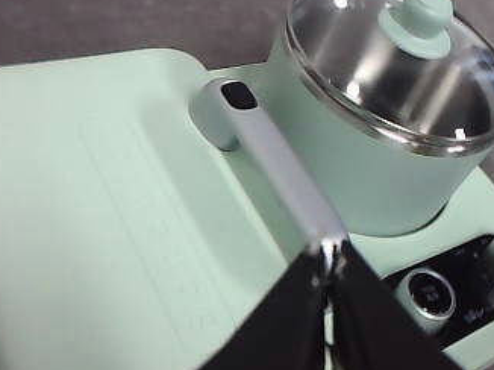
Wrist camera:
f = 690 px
> Which way is the flat grill cover at (91, 220) from the gripper, left or right? Tell me briefly.
Pretty sure it's left.
> Quick check: fingertips to the flat grill cover at (91, 220), along the approach axis, how far? Tell me briefly.
Something like 186 millimetres.
